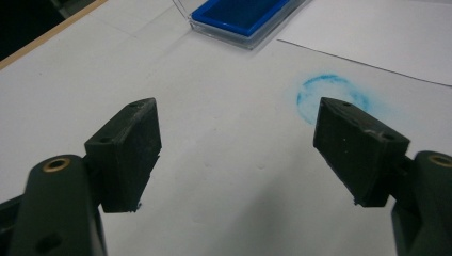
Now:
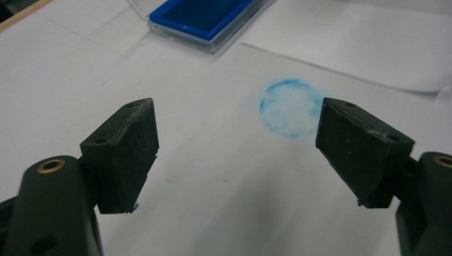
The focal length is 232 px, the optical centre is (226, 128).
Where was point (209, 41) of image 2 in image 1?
[248, 37]
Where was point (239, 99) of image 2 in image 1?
[276, 92]
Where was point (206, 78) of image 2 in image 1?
[244, 72]
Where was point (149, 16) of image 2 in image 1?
[191, 15]
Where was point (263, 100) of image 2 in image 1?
[300, 94]
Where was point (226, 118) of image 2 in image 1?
[263, 110]
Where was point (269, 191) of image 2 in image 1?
[304, 179]
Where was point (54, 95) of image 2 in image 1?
[105, 86]
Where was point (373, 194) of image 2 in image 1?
on the gripper
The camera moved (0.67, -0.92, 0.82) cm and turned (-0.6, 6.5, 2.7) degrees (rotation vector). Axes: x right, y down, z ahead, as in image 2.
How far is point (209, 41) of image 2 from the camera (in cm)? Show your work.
Same point in image 1: (248, 37)
Lens distortion: small
With the camera's turn undone = (248, 37) rotated by (0.6, -6.5, -2.7) degrees = (217, 34)
Parallax in x = 217 - 209 = 8 px, too small to triangulate
Estimated depth: about 19.5 cm
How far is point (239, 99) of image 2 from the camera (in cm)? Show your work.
Same point in image 1: (276, 92)
Lens distortion: small
With the camera's turn undone = (276, 92) rotated by (0.6, -6.5, -2.7) degrees = (247, 88)
Parallax in y = 88 - 99 = -11 px
Pixels from centre = 88 - 128 = -40 px
Depth = (focal length * move down - pixels from centre * move ahead) / parallax = (232 * (-0.92) - (-40) * 0.82) / (-11) = (-213.44 - (-32.8)) / (-11) = -180.64 / (-11) = 16.4 cm
